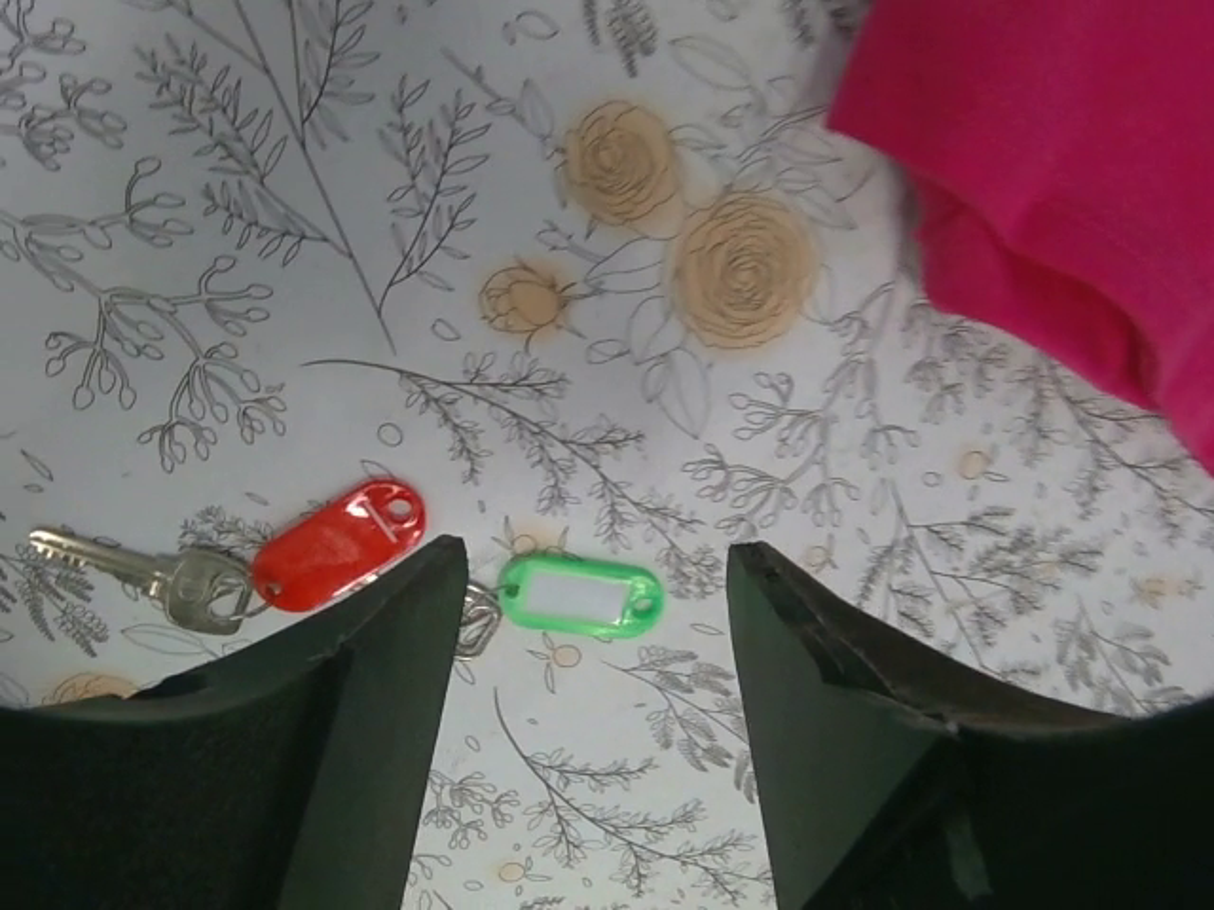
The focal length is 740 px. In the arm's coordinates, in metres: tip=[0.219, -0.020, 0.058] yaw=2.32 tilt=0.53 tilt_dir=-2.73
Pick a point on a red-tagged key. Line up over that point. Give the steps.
Red-tagged key: pixel (338, 548)
Where the gripper would land: (558, 460)
Offset right in the picture ≈ -0.059 m
Offset up in the picture ≈ -0.021 m
Picture right, in the arm's axes = (cos(yaw), sin(yaw)) = (cos(2.32), sin(2.32)) = (-0.681, 0.732)
Picture up, in the arm's axes = (-sin(yaw), cos(yaw)) = (-0.732, -0.681)
Move = offset right × picture right + offset up × picture up = -0.059 × (-0.681, 0.732) + (-0.021) × (-0.732, -0.681) = (0.056, -0.029) m
New position = tip + move = (0.219, -0.020) + (0.056, -0.029) = (0.275, -0.049) m
Length of the move = √(0.056² + (-0.029)²) = 0.063 m
Lined up before the move (within 0.02 m)? 0.063 ≥ 0.02, so no
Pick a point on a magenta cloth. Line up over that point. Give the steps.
Magenta cloth: pixel (1063, 171)
Where the gripper would land: (558, 460)
Offset right in the picture ≈ 0.109 m
Offset up in the picture ≈ 0.073 m
Picture right, in the arm's axes = (cos(yaw), sin(yaw)) = (cos(2.32), sin(2.32)) = (-0.681, 0.732)
Picture up, in the arm's axes = (-sin(yaw), cos(yaw)) = (-0.732, -0.681)
Move = offset right × picture right + offset up × picture up = 0.109 × (-0.681, 0.732) + 0.073 × (-0.732, -0.681) = (-0.128, 0.030) m
New position = tip + move = (0.219, -0.020) + (-0.128, 0.030) = (0.091, 0.010) m
Length of the move = √((-0.128)² + 0.030²) = 0.131 m
Lined up before the move (within 0.02 m)? 0.131 ≥ 0.02, so no
